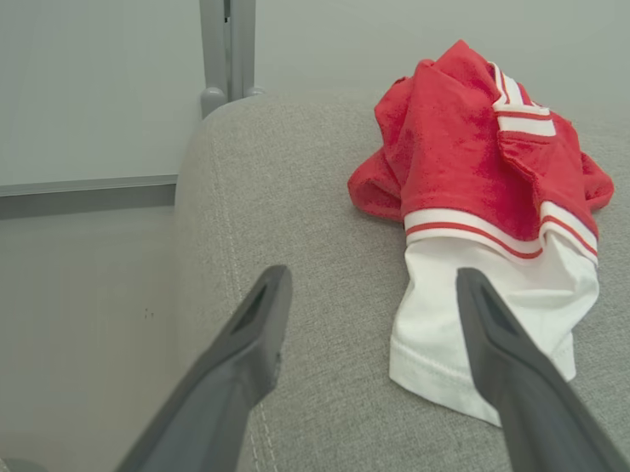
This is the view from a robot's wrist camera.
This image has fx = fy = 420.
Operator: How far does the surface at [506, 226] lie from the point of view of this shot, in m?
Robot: 0.221 m
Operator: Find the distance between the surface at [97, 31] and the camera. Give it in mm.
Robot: 596 mm
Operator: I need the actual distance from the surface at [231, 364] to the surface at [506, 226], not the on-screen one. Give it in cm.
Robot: 18.9 cm
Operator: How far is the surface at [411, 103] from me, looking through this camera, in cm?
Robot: 22.5 cm
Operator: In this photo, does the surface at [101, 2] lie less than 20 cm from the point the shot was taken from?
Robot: No
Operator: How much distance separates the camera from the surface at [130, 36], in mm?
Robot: 610 mm
